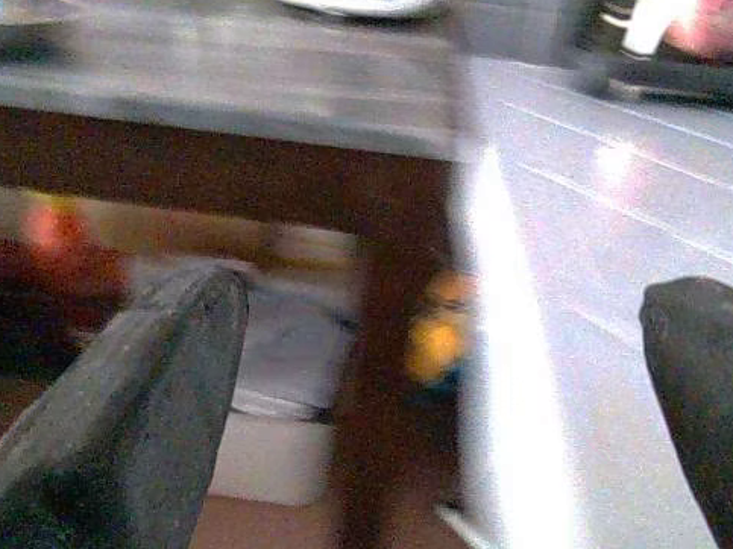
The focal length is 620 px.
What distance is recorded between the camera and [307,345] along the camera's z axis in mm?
951

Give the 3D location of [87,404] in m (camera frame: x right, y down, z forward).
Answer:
(-0.029, 0.013, 0.064)

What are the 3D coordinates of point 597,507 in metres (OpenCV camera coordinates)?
(0.058, 0.058, 0.150)

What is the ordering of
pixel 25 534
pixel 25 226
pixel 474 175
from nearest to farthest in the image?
1. pixel 25 534
2. pixel 474 175
3. pixel 25 226

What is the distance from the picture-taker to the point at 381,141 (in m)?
0.408

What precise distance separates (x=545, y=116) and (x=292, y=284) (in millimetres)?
648

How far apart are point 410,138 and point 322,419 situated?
57.2 centimetres

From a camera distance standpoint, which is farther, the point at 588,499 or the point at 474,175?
the point at 474,175

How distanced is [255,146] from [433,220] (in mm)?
134

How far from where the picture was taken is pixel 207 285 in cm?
8.8

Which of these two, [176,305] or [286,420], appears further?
[286,420]

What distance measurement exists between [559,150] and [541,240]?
0.155 m

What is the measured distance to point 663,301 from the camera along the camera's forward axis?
0.308 ft

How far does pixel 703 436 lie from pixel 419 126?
0.354 m

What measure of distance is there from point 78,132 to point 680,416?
0.433 m

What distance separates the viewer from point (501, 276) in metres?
0.278

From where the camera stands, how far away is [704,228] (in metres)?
0.313

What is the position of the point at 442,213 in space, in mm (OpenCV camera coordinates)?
(54, -44, 437)

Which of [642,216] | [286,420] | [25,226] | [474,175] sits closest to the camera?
[642,216]

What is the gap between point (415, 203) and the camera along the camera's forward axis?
435 millimetres

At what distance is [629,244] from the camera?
28.4 cm

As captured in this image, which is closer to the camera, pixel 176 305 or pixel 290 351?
pixel 176 305

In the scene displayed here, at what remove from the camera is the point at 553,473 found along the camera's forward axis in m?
0.173
